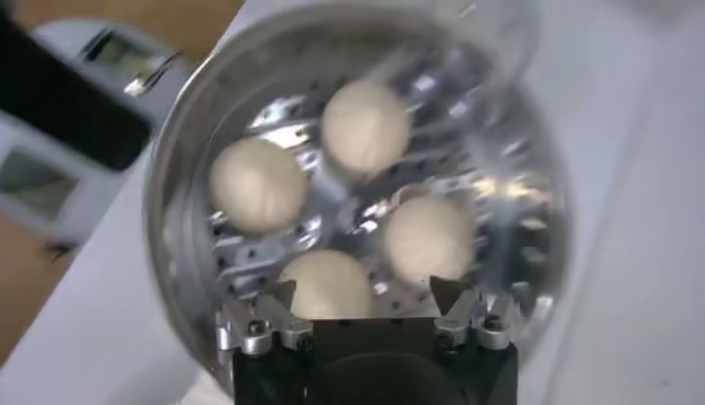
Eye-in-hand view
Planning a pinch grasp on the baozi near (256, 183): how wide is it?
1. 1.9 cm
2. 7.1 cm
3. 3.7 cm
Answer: 2
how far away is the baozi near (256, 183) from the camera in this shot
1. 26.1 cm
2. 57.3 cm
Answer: 1
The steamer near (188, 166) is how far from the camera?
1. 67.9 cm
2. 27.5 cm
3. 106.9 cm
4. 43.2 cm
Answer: 2
